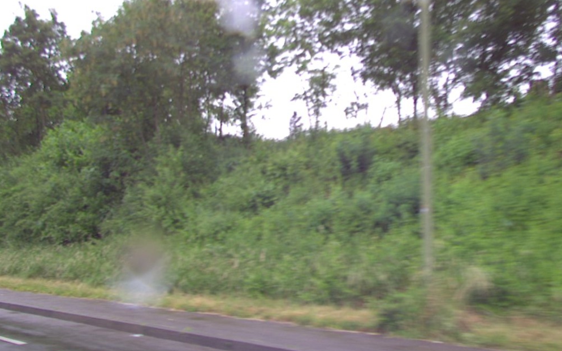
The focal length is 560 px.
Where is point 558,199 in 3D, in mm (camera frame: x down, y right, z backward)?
(371, 4462, -8864)

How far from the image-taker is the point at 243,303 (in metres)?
10.6

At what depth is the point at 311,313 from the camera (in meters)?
8.99

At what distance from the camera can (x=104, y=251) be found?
52.8 feet

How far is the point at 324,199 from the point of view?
14.0 m

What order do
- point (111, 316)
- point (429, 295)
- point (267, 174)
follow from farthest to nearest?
point (267, 174), point (111, 316), point (429, 295)

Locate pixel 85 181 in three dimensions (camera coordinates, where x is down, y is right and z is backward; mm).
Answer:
(218, -6960, -20497)

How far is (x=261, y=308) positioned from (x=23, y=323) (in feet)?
15.1

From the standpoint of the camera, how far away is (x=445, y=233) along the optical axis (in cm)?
971

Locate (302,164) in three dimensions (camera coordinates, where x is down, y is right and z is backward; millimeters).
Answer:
(-303, 648, -16711)

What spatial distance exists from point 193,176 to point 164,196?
230 cm

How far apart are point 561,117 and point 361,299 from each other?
766cm

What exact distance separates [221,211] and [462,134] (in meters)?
6.77

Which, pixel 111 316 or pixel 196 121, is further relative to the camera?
pixel 196 121

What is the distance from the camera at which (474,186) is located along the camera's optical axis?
34.1 feet

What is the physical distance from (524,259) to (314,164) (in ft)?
29.2

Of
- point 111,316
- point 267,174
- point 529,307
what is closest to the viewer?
point 529,307

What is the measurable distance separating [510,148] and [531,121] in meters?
2.33

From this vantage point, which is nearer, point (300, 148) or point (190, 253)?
point (190, 253)

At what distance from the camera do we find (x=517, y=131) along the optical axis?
1107 cm

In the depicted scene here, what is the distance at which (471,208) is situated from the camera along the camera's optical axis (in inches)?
384

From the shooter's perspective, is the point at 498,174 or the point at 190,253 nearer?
the point at 498,174

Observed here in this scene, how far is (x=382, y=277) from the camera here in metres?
8.29
